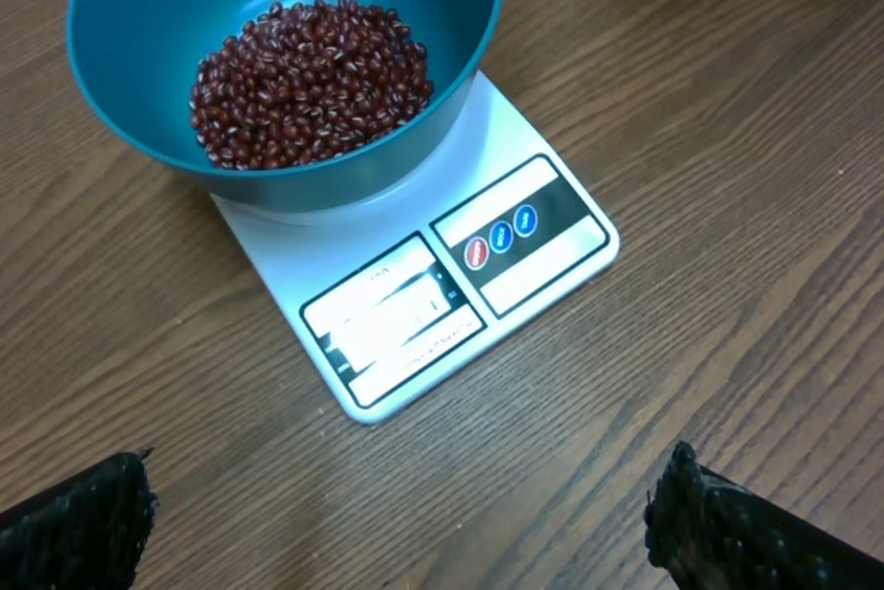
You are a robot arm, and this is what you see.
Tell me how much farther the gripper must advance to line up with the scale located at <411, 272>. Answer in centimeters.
About 15.8 cm.
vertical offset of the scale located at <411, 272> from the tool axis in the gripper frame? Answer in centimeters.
Down by 2.7 cm.
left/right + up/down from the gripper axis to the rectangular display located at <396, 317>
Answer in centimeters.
Left by 0.6 cm and down by 4.4 cm.
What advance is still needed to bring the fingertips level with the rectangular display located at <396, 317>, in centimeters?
About 14.4 cm.
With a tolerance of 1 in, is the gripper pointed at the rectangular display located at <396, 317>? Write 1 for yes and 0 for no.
0
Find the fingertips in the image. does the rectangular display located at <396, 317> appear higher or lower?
Higher.
